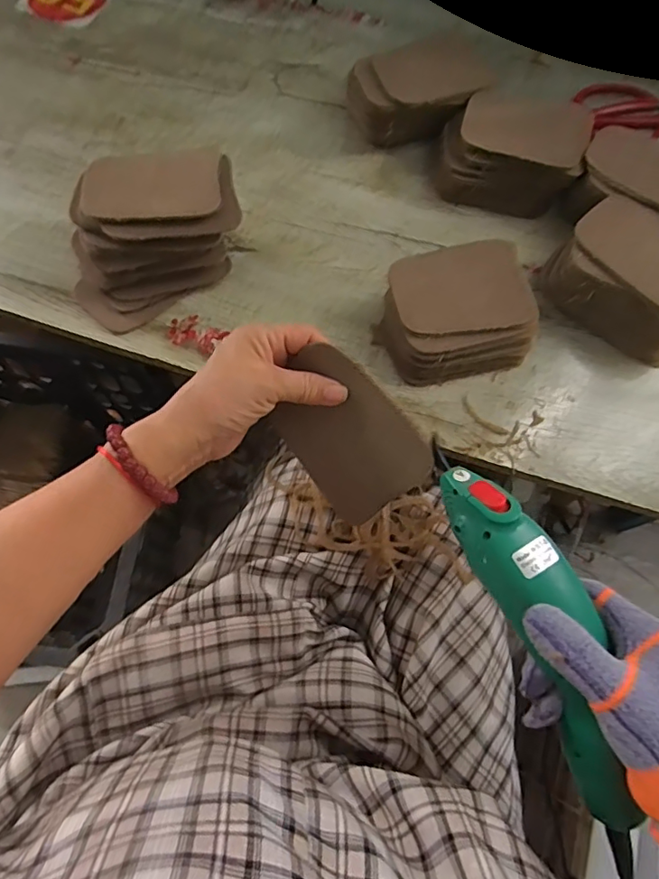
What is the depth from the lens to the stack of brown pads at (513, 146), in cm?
55.0
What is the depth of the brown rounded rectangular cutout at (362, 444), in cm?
35.6
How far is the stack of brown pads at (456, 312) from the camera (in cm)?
47.9
